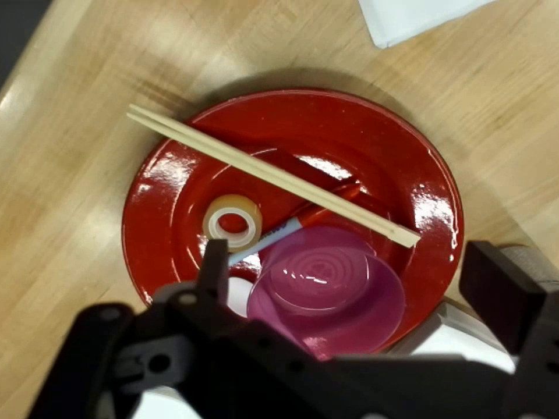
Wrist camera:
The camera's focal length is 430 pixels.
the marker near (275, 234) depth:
33.6 centimetres
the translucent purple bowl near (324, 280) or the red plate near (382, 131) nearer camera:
the red plate
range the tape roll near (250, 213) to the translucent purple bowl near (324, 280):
9.3 centimetres
